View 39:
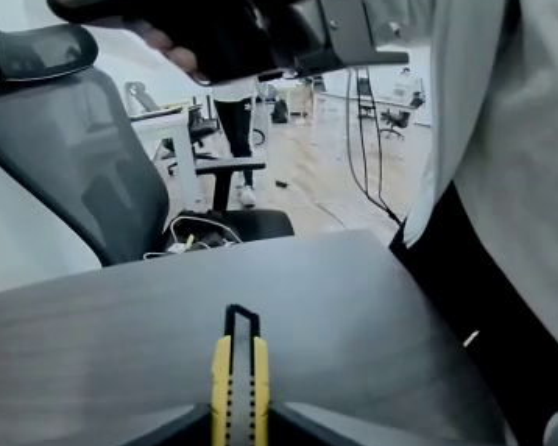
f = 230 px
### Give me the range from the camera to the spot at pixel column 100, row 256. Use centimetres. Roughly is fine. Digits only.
43

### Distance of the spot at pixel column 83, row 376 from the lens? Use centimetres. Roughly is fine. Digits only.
10

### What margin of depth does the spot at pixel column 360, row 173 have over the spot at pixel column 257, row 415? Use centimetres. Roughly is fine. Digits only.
242

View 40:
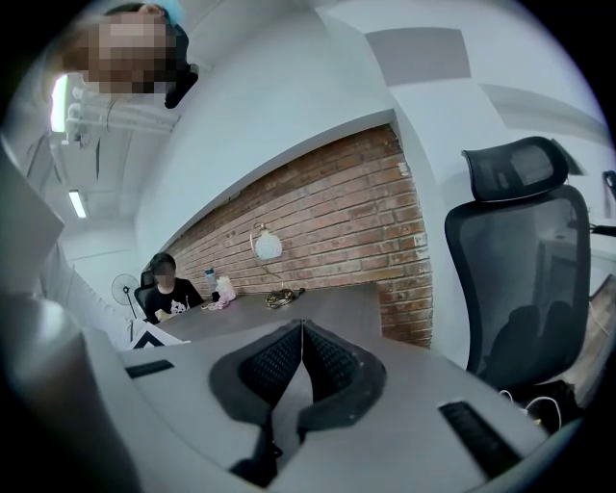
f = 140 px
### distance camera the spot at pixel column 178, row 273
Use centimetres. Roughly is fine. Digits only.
152

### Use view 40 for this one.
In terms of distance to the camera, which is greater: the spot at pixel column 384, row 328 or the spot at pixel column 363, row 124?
spot at pixel column 384, row 328

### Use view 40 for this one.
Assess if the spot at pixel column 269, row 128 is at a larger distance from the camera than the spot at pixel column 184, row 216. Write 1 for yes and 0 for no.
0

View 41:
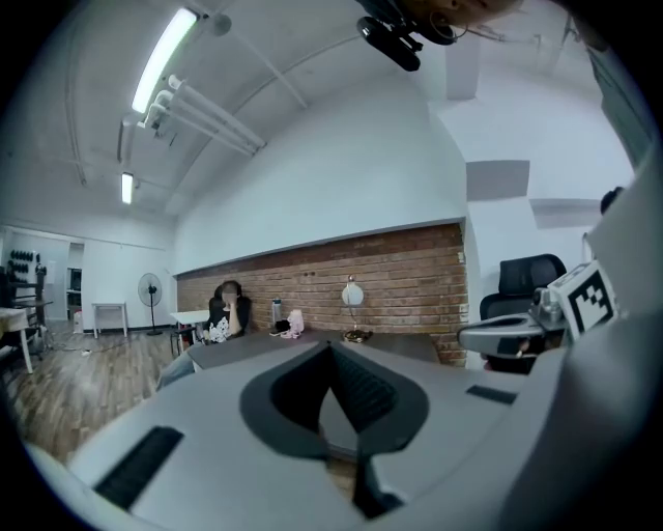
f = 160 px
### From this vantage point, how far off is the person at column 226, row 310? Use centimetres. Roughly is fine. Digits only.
128

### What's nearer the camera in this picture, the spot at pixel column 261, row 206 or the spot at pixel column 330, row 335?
spot at pixel column 330, row 335

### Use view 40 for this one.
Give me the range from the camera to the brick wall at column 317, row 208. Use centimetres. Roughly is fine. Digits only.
69

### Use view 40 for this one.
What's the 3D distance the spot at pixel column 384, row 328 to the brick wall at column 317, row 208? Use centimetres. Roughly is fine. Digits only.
69

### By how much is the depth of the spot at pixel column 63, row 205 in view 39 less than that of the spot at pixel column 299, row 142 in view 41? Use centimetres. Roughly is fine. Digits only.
92

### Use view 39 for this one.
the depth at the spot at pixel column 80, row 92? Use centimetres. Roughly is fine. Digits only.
48

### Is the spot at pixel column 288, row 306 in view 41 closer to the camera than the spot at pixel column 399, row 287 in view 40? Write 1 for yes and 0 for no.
0

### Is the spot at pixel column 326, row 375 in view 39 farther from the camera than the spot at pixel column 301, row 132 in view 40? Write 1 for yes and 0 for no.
0

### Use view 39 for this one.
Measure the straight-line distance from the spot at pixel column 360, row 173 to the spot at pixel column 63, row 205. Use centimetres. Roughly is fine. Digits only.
252

